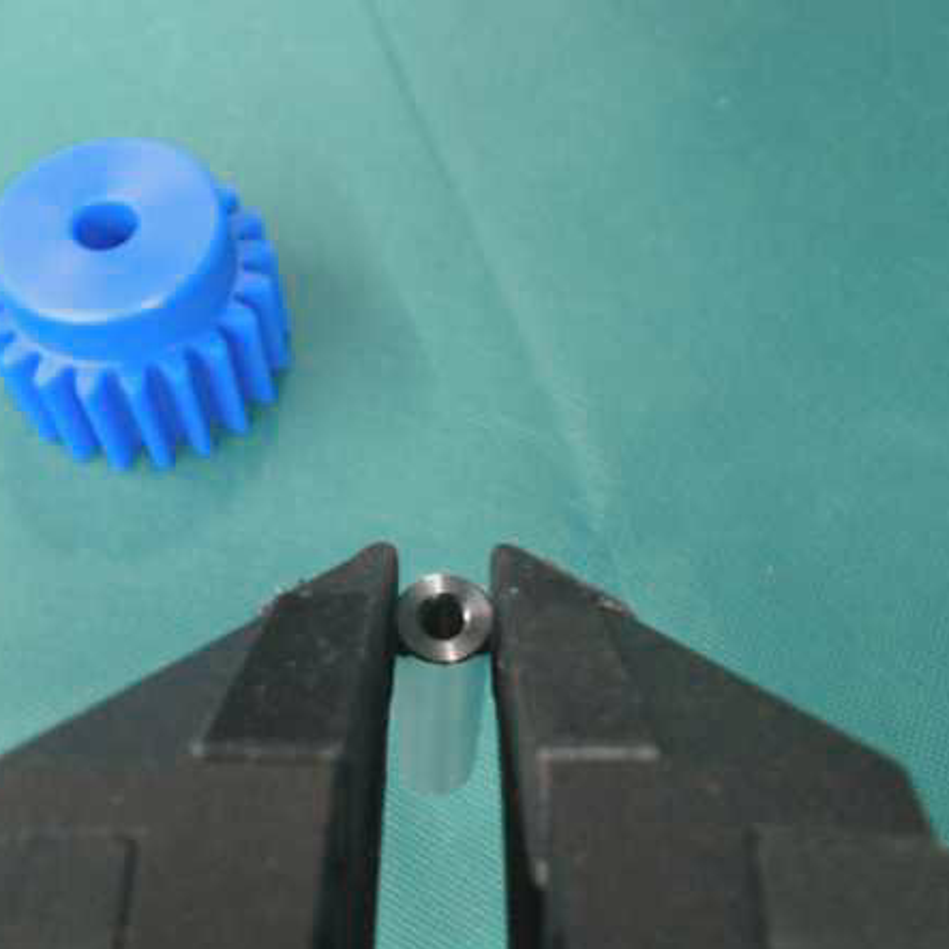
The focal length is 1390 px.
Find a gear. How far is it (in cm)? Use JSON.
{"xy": [129, 294], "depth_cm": 27.6}
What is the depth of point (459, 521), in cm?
29.8
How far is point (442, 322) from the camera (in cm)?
32.5
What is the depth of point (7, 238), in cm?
28.6
